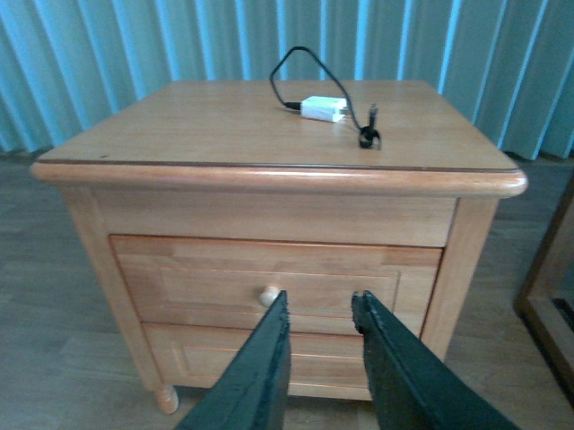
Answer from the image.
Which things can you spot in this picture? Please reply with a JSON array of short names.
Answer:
["wooden cabinet", "drawers", "round knob", "black cable", "small white box-shaped object", "curtain", "floor", "dark gripper fingers"]
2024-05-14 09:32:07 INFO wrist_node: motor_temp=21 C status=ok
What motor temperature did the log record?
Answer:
21 °C
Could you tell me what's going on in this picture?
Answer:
A robot's dark gripper fingers are in front of a wooden cabinet with drawers, which has a black cable and a small white object on top and a pale blue curtain behind it.
Looking at this photo, would you say the drawer @ 198,268 is nearer to the camera than the spot at pixel 167,35?
Answer:
Yes.
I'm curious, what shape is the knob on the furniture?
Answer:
Round, like a ball.
